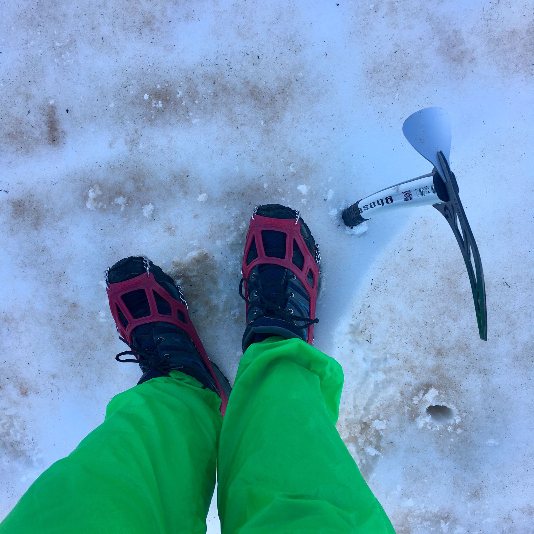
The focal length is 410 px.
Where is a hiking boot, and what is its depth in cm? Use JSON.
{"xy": [158, 325], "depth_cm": 62.8}
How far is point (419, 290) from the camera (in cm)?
63.7
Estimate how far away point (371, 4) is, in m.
0.629
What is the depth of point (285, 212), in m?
0.621
